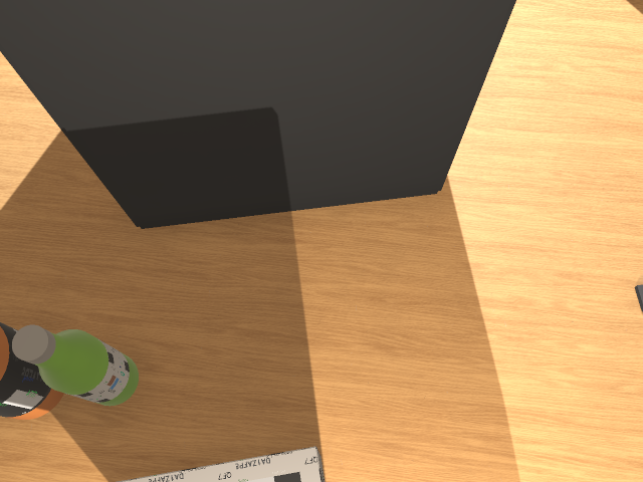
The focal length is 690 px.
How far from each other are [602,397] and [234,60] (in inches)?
21.74

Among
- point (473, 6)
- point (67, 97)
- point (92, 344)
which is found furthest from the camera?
point (92, 344)

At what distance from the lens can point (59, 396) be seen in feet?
2.557

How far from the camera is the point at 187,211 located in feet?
2.675

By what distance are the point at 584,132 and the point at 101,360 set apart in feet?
2.103

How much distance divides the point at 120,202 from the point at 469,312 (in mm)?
420

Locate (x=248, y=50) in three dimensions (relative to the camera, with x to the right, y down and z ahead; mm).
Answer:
(-55, -145, 529)

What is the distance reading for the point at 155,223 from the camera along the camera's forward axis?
0.839m

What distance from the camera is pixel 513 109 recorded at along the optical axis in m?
0.898

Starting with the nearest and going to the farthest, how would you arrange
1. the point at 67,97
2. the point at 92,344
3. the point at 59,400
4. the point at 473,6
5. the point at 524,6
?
1. the point at 473,6
2. the point at 67,97
3. the point at 92,344
4. the point at 59,400
5. the point at 524,6

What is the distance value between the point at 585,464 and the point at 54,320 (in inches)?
24.48

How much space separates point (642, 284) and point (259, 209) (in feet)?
1.506

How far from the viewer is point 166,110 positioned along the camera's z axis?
0.597 m

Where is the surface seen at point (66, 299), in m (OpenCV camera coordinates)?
(-0.302, 0.070, 0.823)

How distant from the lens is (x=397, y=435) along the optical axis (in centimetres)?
77.0

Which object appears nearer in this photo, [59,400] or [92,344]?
[92,344]

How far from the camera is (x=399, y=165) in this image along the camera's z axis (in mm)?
765

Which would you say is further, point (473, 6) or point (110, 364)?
point (110, 364)

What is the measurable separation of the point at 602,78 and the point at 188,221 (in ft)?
1.859

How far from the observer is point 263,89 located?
58.4 cm

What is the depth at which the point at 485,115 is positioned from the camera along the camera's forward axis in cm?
89.5

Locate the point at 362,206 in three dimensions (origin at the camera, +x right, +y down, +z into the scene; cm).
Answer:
(5.0, -4.3, 85.7)
